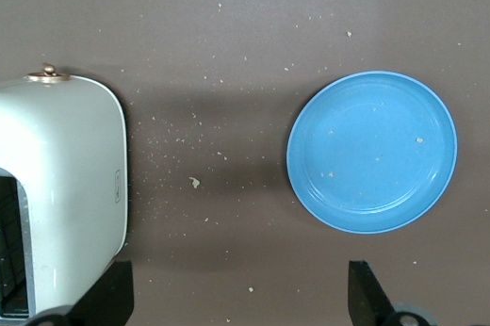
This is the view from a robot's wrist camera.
Q: how much do we translate the arm in the plane perpendicular to the gripper's axis to target the plate at 371,145
Measure in centimetres. A rough figure will do. Positive means right and down.
A: (+14, -2)
Q: my fingertips and the toaster at 45,175, less than 9 cm apart?
A: No
Q: Where along the depth axis is the plate at 371,145, counting from the camera? Measure in centimetres. A rough figure will do.
A: 44
